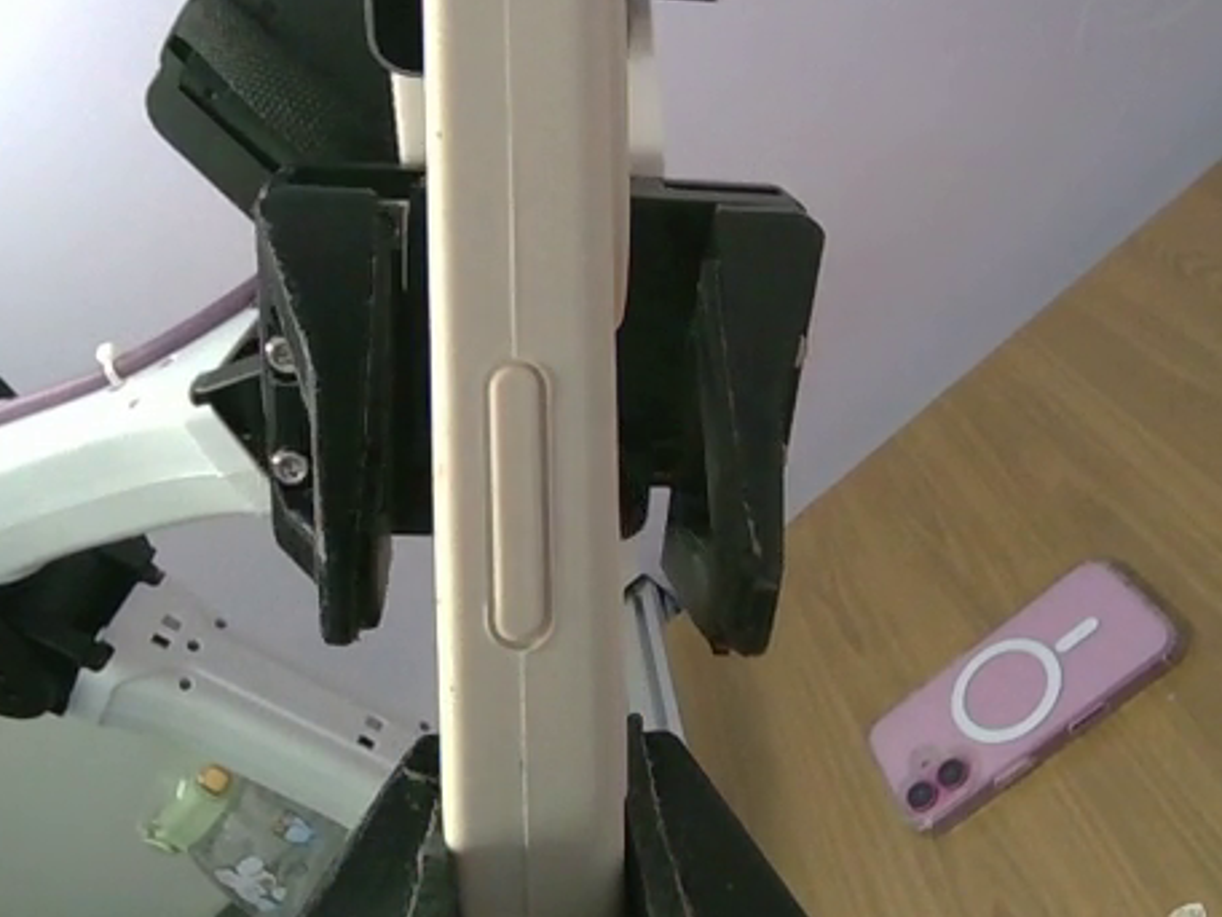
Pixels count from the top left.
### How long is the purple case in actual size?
Approx. 14.9 centimeters

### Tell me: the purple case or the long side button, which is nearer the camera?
The long side button

